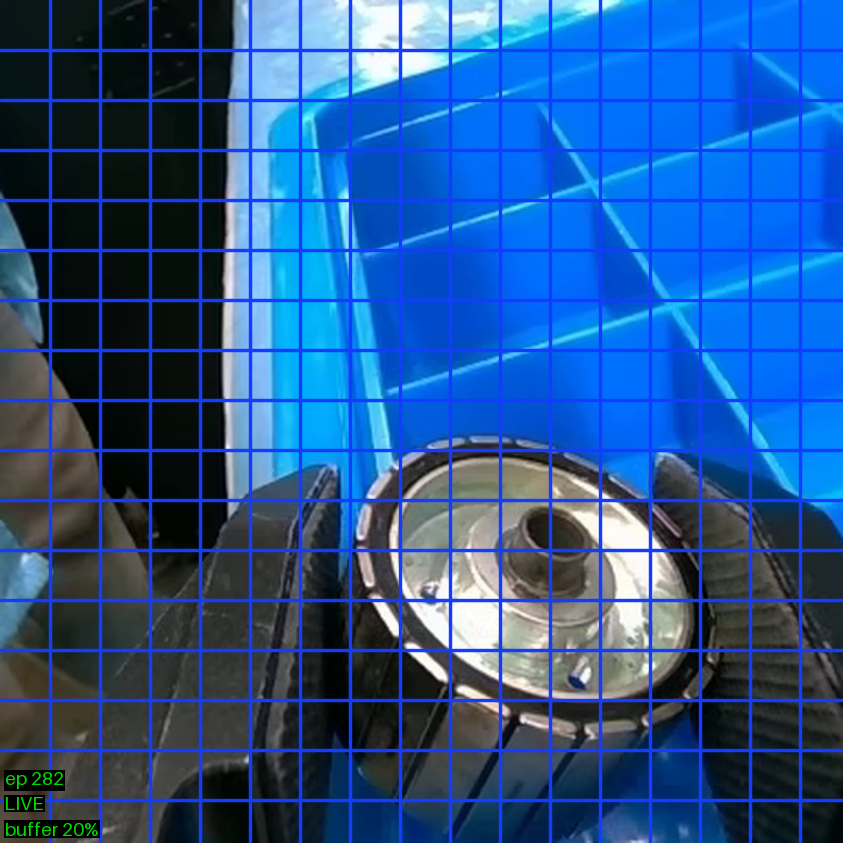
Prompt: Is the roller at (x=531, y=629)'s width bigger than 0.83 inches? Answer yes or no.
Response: Yes

